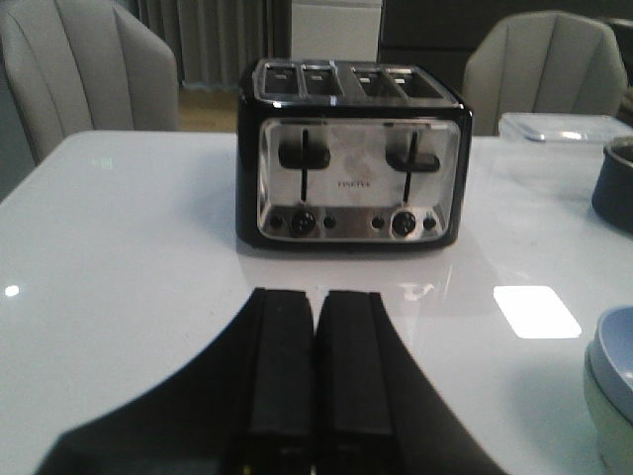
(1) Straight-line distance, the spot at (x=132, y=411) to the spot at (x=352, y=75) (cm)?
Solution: around 59.6 centimeters
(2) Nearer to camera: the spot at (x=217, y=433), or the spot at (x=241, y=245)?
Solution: the spot at (x=217, y=433)
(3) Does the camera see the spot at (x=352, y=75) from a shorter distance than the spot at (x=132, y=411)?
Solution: no
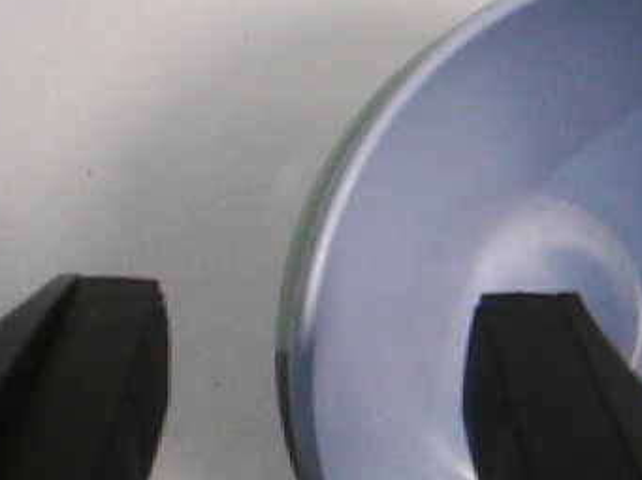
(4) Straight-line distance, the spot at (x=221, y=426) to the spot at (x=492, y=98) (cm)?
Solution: around 9.8 centimeters
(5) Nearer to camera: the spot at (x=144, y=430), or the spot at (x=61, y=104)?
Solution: the spot at (x=144, y=430)
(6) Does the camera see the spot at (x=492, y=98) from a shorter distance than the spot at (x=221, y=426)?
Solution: yes
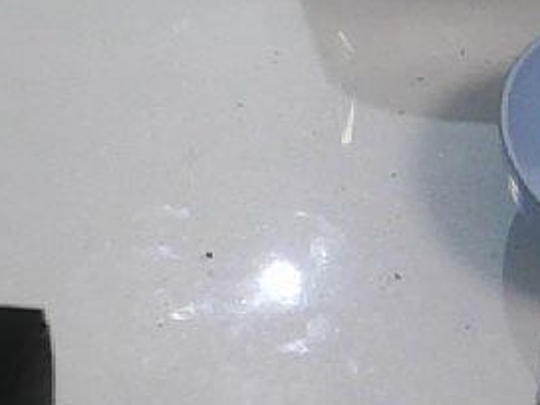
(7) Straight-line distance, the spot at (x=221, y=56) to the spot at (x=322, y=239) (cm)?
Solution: around 11.7 centimeters
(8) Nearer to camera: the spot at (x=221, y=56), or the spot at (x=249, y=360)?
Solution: the spot at (x=249, y=360)
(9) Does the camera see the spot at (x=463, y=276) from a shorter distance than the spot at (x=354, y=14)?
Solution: yes
